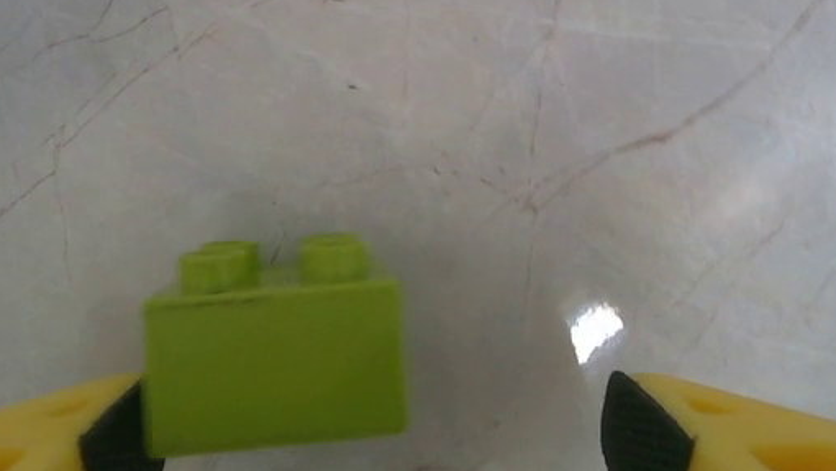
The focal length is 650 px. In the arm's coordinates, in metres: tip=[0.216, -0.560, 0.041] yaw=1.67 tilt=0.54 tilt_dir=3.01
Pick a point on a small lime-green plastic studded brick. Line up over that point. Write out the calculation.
Small lime-green plastic studded brick: at (263, 355)
Where the gripper would land: (384, 408)
Error right in the image ≈ -0.017 m
Error up in the image ≈ 0.011 m
Image right, in the arm's axes = (cos(yaw), sin(yaw)) = (cos(1.67), sin(1.67)) = (-0.099, 0.995)
Image up, in the arm's axes = (-sin(yaw), cos(yaw)) = (-0.995, -0.099)
Move = error right * image right + error up * image up = -0.017 * (-0.099, 0.995) + 0.011 * (-0.995, -0.099) = (-0.009, -0.018) m
New position = tip + move = (0.216, -0.560) + (-0.009, -0.018) = (0.207, -0.578) m
Length of the move = sqrt((-0.009)^2 + (-0.018)^2) = 0.02012 m
Already lined up (within 0.02 m)? 0.02012 >= 0.02, so no
